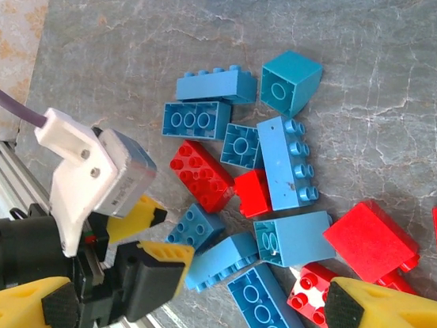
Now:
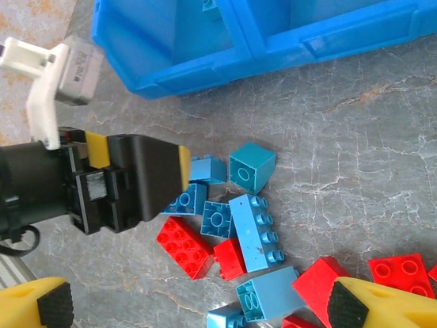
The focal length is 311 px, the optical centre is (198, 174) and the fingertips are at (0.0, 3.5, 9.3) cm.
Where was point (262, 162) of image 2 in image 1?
[303, 77]
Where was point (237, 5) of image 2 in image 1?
out of view
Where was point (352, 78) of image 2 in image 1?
out of view
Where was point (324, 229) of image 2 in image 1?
[375, 165]
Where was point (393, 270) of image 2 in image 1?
out of view
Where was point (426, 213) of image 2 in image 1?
out of view
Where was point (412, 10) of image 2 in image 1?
out of view
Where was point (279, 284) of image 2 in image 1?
[308, 229]
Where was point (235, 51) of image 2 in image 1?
out of view
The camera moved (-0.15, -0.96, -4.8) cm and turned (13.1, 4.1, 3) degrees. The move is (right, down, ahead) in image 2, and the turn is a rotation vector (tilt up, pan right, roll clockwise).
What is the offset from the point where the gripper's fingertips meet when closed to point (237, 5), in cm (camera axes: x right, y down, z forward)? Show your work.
In image 1: out of view, so can't triangulate
Depth by eye ≈ 23.3 cm
Right of the camera ≈ 3.0 cm
Down from the camera ≈ -12.8 cm
From the fingertips = (right, down, depth) - fingertips = (3.0, -12.8, 23.3) - (0.0, 3.5, 9.3) = (3.0, -16.3, 14.0) cm
Between the fingers? no
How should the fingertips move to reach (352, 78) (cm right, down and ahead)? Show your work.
In image 1: out of view, so can't triangulate
Depth by eye ≈ 26.3 cm
Right of the camera ≈ 13.2 cm
Down from the camera ≈ -8.2 cm
From the fingertips = (right, down, depth) - fingertips = (13.2, -8.2, 26.3) - (0.0, 3.5, 9.3) = (13.2, -11.7, 17.0) cm
Between the fingers? no
